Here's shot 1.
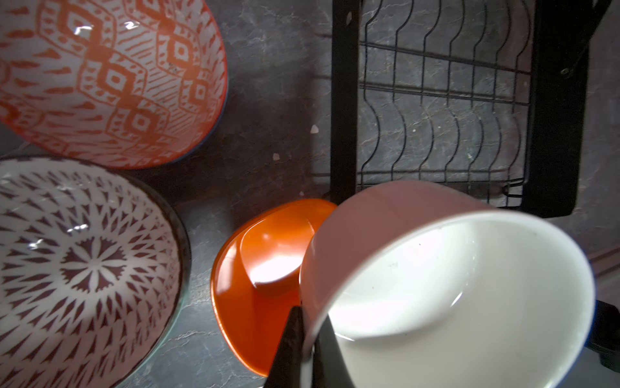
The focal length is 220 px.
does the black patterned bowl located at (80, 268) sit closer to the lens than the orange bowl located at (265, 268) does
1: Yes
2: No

1

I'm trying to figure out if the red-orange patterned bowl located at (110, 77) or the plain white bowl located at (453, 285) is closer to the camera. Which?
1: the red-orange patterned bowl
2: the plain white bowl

2

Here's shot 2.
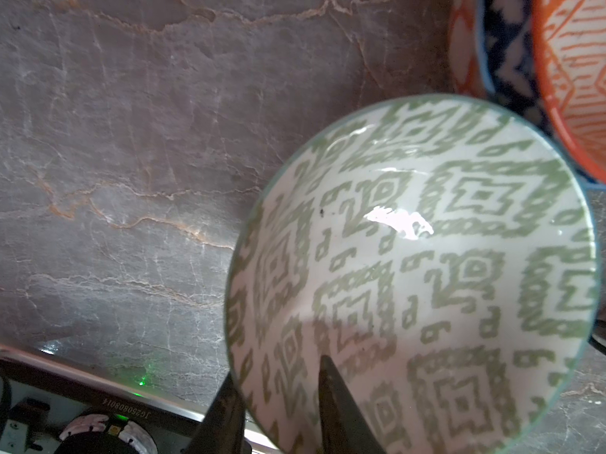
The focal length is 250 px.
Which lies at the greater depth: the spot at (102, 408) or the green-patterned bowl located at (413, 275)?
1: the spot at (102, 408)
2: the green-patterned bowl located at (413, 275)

1

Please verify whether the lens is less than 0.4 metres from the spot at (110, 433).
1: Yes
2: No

1

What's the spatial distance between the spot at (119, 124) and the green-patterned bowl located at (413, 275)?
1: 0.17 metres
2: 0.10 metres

1

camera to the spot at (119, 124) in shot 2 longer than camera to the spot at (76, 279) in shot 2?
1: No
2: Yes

1

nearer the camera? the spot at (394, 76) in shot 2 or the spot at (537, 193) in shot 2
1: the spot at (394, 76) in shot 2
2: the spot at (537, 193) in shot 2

2

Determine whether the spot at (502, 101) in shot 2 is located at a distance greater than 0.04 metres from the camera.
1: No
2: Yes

2

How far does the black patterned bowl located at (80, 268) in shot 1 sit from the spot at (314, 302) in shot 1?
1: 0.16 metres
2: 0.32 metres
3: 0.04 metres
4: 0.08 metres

1

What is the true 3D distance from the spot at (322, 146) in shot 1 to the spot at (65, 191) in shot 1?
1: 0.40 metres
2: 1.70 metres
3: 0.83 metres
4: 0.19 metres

4

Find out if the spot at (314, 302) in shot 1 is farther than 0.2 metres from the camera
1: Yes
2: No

2

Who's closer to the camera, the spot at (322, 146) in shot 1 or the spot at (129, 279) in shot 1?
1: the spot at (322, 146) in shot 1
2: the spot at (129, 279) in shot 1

2

